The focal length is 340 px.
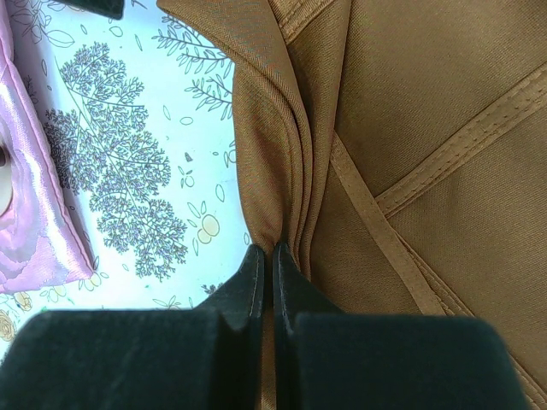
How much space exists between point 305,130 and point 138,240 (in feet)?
0.387

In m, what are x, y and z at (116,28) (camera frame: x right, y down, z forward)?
(-0.079, -0.091, 0.167)

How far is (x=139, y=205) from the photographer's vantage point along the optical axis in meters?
0.184

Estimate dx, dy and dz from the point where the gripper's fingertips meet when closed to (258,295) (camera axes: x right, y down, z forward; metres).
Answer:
(-0.003, 0.004, -0.060)

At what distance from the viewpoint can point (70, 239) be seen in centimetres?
19.2

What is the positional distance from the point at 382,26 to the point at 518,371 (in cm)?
14.0

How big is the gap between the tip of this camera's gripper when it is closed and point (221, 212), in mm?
34

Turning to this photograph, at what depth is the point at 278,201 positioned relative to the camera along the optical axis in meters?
0.135

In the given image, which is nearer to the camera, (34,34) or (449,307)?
(449,307)

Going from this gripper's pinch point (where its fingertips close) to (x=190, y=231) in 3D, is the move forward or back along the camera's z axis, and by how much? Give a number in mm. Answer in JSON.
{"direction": "forward", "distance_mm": 26}

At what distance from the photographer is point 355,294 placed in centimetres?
14.5

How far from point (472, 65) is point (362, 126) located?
41 millimetres

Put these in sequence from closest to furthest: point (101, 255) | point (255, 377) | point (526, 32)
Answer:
1. point (255, 377)
2. point (526, 32)
3. point (101, 255)

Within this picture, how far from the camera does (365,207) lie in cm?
13.6

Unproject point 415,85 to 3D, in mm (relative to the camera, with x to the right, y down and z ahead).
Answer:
(51, -44, 120)

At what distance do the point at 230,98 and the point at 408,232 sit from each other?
9.6 centimetres

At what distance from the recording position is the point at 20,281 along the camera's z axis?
0.682ft

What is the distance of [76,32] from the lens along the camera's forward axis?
6.94 inches

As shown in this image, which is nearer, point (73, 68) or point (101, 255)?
point (73, 68)

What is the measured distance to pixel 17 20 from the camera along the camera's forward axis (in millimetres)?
189

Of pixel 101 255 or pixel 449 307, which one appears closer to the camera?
pixel 449 307

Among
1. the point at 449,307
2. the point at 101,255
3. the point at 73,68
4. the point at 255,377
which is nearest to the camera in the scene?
the point at 255,377

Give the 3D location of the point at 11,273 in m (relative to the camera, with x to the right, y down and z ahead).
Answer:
(-0.166, 0.041, 0.210)

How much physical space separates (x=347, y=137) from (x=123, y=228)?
0.443ft

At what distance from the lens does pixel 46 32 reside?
18.4 cm

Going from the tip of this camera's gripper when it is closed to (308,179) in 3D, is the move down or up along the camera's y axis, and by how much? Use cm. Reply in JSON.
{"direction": "up", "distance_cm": 3.1}
